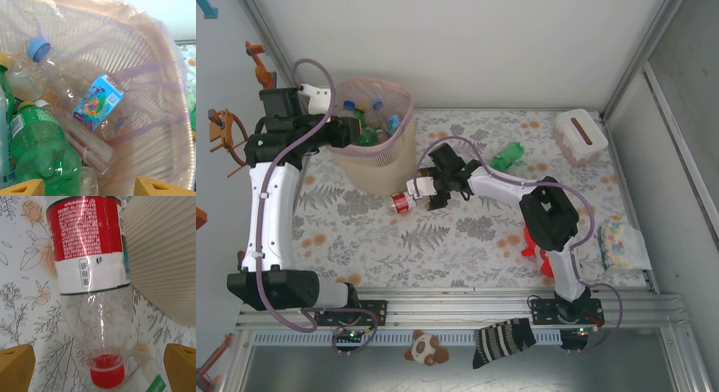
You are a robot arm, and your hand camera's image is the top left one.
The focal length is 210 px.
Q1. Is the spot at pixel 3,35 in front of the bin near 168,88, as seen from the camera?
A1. no

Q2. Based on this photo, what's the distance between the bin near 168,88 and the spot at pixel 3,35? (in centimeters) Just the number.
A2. 21.3

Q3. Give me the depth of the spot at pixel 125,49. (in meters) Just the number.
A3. 0.276

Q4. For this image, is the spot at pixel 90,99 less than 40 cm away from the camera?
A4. yes

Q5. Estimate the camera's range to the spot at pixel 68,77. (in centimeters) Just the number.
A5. 27.6

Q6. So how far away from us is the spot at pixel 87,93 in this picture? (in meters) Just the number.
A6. 0.259

